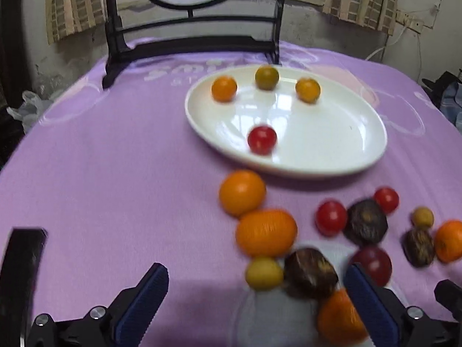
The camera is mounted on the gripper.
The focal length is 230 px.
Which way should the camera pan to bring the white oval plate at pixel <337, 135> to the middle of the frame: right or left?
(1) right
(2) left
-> 1
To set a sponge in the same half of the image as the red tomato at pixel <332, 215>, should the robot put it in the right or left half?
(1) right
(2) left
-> 1
